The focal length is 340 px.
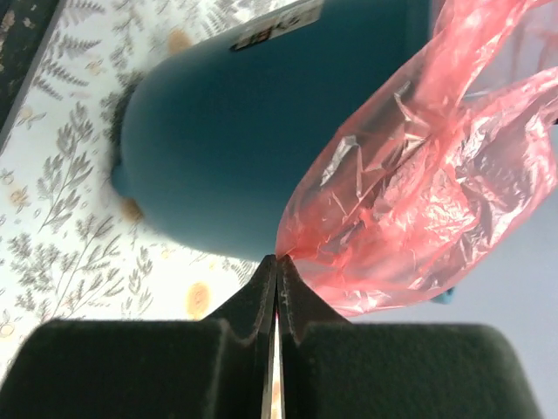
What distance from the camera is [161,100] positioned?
0.858 feet

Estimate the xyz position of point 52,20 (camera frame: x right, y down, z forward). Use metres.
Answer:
(-0.182, -0.155, 0.272)

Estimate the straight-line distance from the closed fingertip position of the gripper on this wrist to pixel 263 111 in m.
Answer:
0.094

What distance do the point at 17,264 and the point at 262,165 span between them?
20.1 centimetres

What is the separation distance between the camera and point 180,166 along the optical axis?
9.72 inches

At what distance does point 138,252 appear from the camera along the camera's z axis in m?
0.339

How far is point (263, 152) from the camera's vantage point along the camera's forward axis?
0.202 meters

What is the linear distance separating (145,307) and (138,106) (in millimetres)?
196

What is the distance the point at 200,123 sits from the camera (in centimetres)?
23.0

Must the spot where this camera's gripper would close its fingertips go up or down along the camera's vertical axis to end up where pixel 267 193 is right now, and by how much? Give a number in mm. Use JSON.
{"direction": "up", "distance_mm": 31}

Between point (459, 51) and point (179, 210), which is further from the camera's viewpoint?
point (179, 210)

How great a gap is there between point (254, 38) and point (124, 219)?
206mm

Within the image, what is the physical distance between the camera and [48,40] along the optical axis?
10.55 inches

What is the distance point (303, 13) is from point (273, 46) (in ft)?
0.088

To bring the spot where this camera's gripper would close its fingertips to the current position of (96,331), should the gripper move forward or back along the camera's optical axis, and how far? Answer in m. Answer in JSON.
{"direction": "back", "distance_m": 0.116}

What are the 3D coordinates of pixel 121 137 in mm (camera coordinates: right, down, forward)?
(-136, -65, 294)

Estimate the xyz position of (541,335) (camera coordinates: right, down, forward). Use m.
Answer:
(0.489, 0.227, 0.631)

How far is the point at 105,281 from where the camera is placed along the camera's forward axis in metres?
0.309

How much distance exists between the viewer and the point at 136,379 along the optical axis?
0.031 m

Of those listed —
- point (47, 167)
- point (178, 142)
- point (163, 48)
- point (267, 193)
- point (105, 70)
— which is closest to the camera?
point (267, 193)

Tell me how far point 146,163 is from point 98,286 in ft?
0.407

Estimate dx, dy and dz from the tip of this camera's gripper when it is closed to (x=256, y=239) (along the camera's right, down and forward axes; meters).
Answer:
(-0.015, -0.001, 0.094)

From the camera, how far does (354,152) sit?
0.458 ft

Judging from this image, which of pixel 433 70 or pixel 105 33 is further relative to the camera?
pixel 105 33

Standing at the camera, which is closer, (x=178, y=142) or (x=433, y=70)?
(x=433, y=70)

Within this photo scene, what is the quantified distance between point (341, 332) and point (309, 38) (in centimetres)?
18.8

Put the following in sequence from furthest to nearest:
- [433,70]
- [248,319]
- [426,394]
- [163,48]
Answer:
[163,48] > [433,70] > [248,319] > [426,394]
